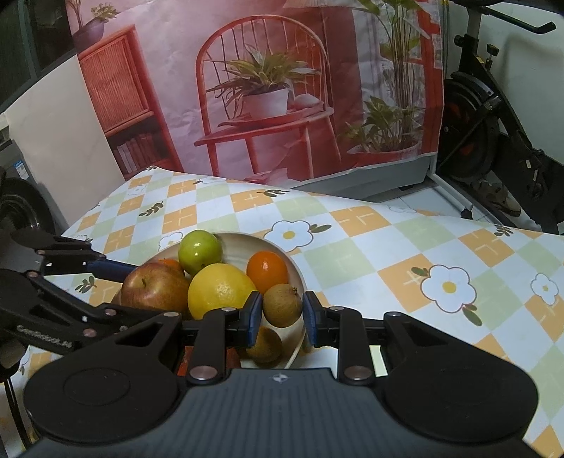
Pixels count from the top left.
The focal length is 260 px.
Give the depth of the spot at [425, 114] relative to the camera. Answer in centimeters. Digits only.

86.0

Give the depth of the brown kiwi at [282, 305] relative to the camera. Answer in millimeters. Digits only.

128

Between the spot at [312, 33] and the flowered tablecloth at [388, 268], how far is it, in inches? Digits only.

29.6

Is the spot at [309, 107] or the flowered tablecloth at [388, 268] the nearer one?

flowered tablecloth at [388, 268]

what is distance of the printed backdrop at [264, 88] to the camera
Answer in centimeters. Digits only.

71.7

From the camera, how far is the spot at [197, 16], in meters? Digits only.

0.525

